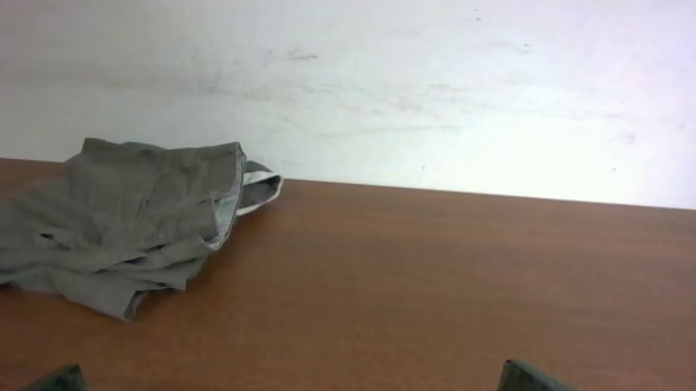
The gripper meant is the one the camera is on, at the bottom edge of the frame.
1. Find: distance between gripper tips and the grey garment @ (107, 233). (in inches) Answer in JSON.
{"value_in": 14.2}
